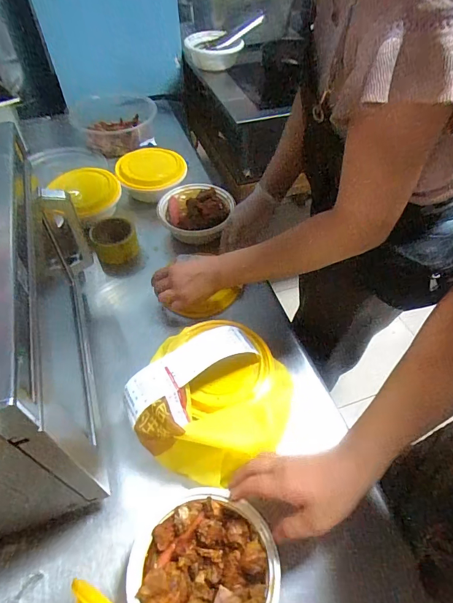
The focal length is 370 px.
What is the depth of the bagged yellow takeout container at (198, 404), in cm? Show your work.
Endpoints: (264, 342), (151, 455)
Physical size ~ 23.4 cm
Apparent size = sqrt((264 - 151)**2 + (455 - 342)**2) = 160 px
Depth = focal length * physical size / apparent size = 370 * 23.4 / 160 = 54.1 cm
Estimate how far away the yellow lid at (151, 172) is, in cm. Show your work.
Endpoints: (114, 169), (187, 169)
Physical size ~ 17.2 cm
Apparent size = 187 - 114 = 73 px
Depth = focal length * physical size / apparent size = 370 * 17.2 / 73 = 87.2 cm
